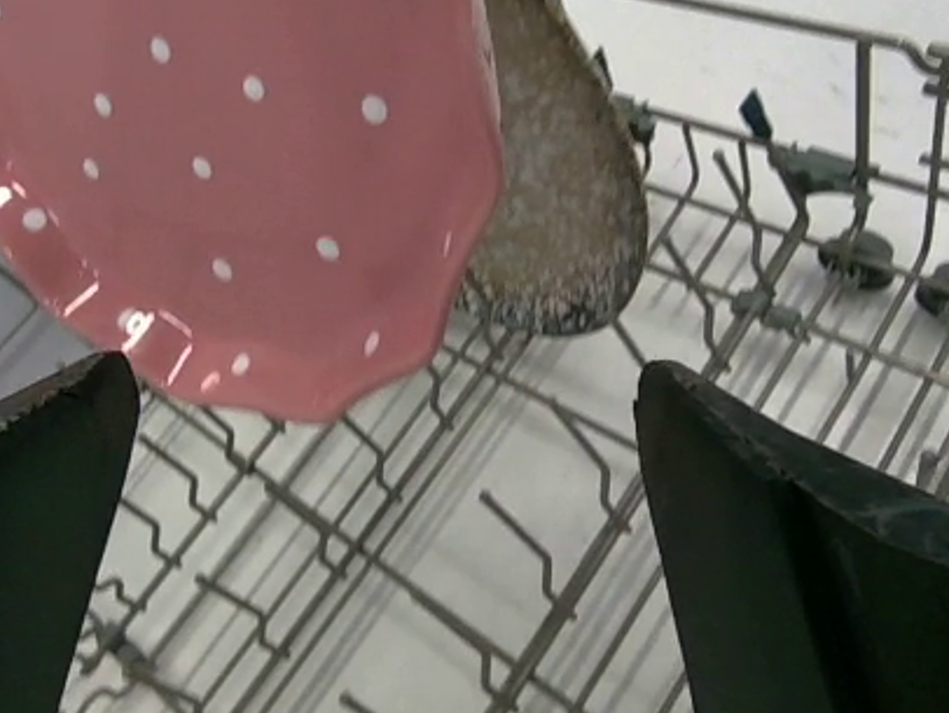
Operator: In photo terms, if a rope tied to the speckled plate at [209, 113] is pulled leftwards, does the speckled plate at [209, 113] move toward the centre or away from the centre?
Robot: Away from the centre.
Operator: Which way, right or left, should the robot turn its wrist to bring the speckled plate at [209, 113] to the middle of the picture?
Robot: Left.
